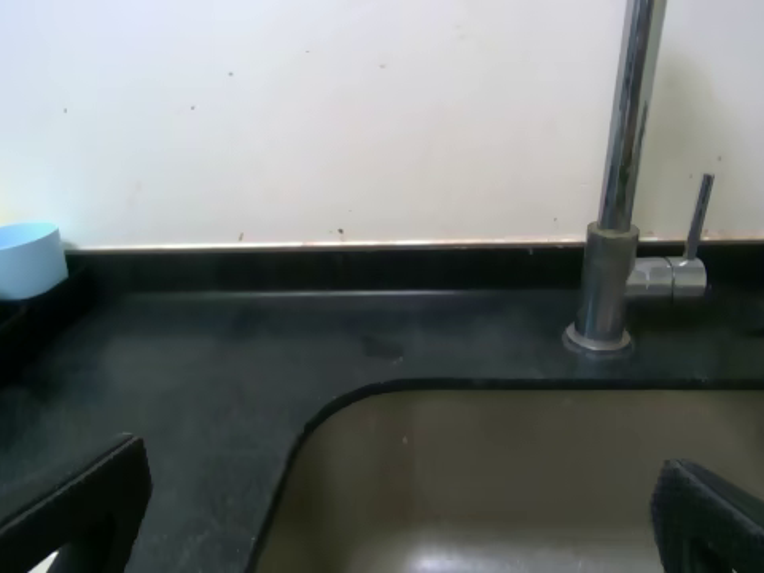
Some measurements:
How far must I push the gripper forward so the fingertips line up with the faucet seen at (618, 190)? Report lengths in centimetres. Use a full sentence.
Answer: The faucet seen at (618, 190) lies ahead of the gripper tips, along the gripper axis, by 30.3 cm.
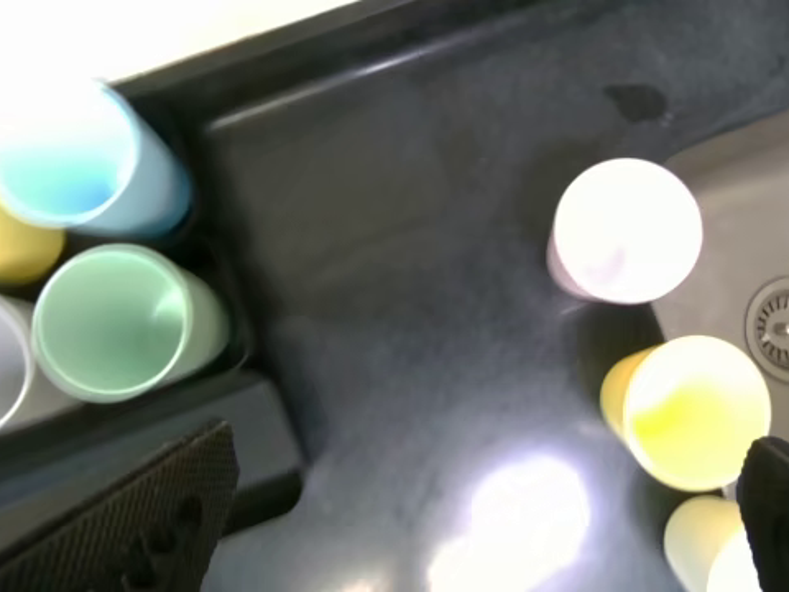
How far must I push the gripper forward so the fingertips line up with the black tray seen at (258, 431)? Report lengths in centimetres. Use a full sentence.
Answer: The black tray seen at (258, 431) lies ahead of the gripper tips, along the gripper axis, by 18.4 cm.
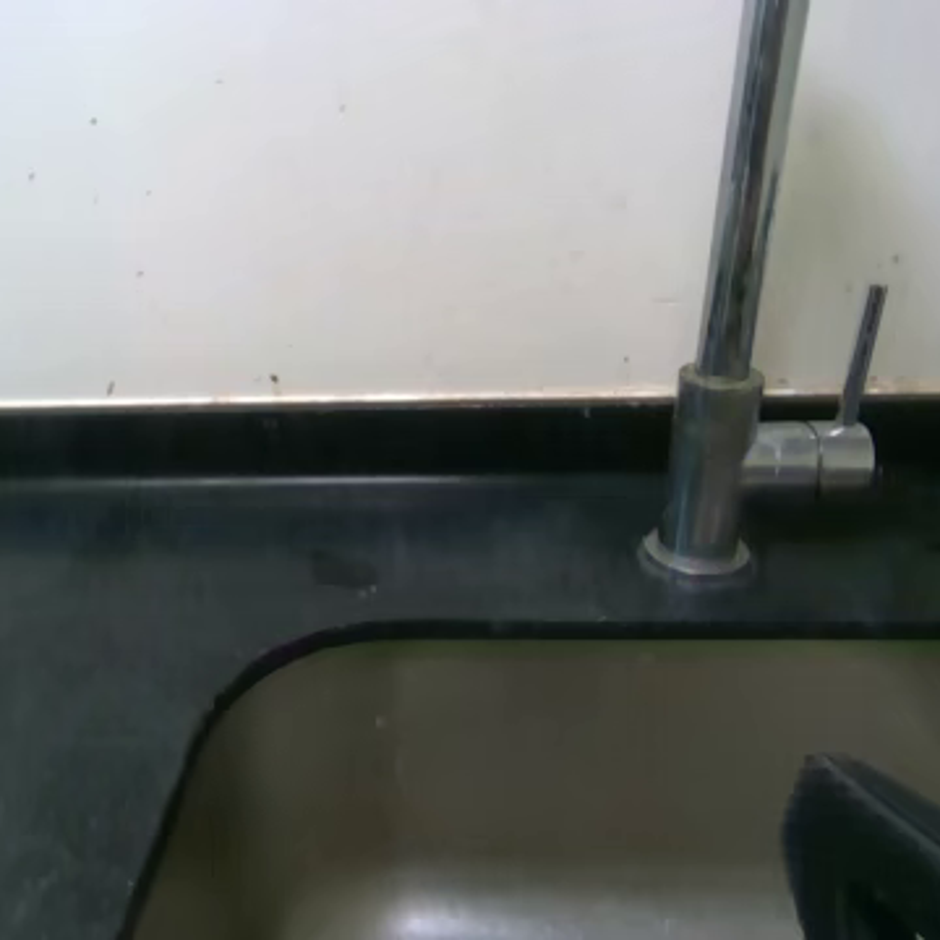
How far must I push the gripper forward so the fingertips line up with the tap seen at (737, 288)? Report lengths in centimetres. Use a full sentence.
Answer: The tap seen at (737, 288) lies ahead of the gripper tips, along the gripper axis, by 30.3 cm.
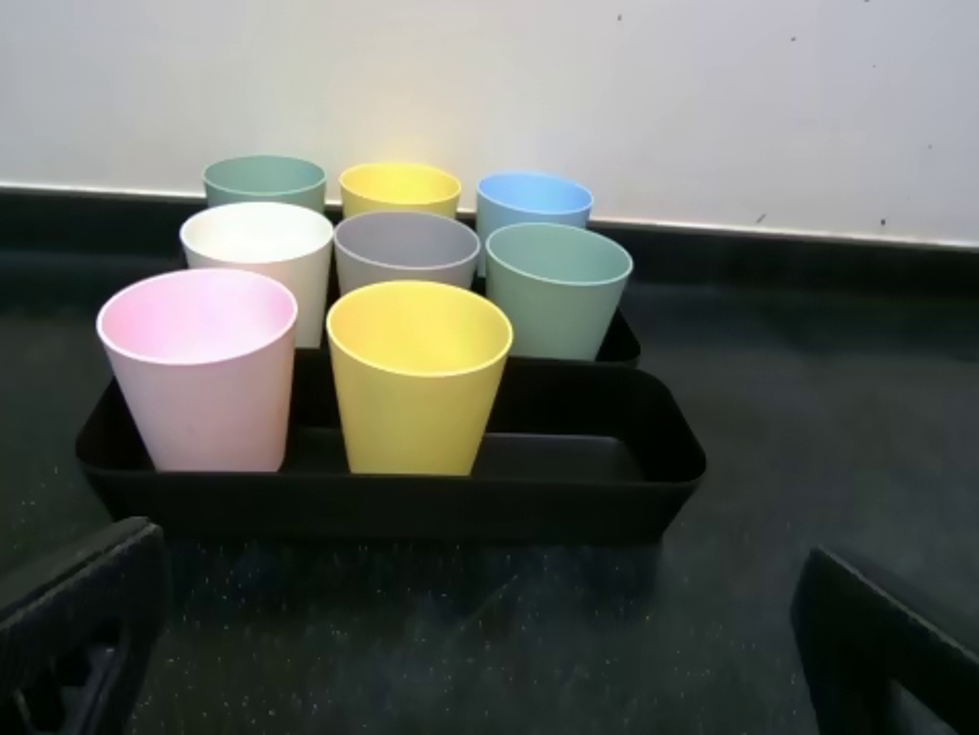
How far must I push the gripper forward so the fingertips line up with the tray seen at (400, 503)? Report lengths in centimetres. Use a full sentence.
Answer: The tray seen at (400, 503) lies ahead of the gripper tips, along the gripper axis, by 14.4 cm.
